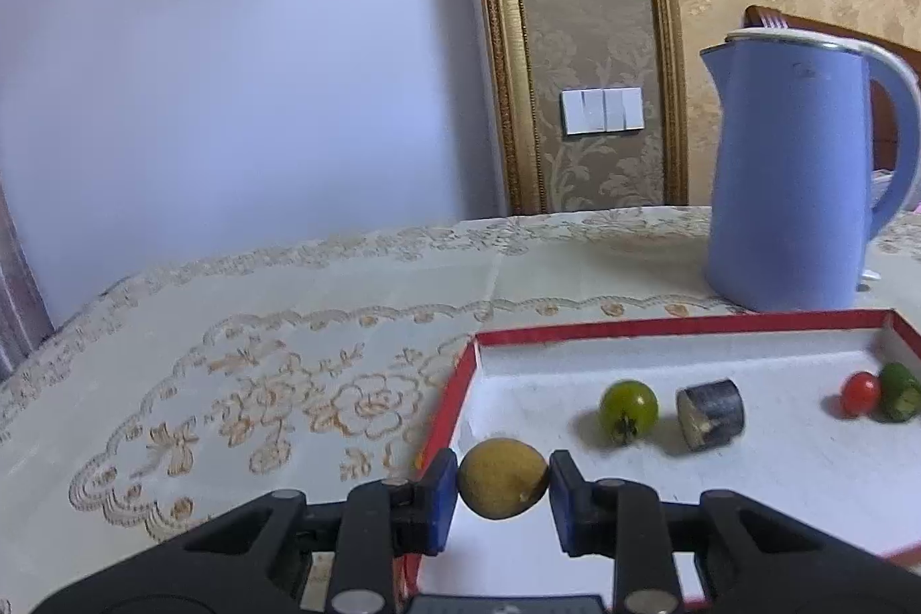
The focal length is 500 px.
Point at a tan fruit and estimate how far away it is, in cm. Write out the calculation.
Position in the image: (501, 478)
Opposite edges: (503, 438), (503, 519)
Size in the image = 519 - 438 = 81 px
Actual size ≈ 2.3 cm
Distance from the camera = focal length · actual size / size in the image = 500 · 2.3 / 81 = 14.2 cm
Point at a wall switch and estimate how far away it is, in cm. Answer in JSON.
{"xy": [596, 110], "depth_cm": 91.7}
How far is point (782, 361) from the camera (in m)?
0.308
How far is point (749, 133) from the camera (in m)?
0.331
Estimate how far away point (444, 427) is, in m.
0.259
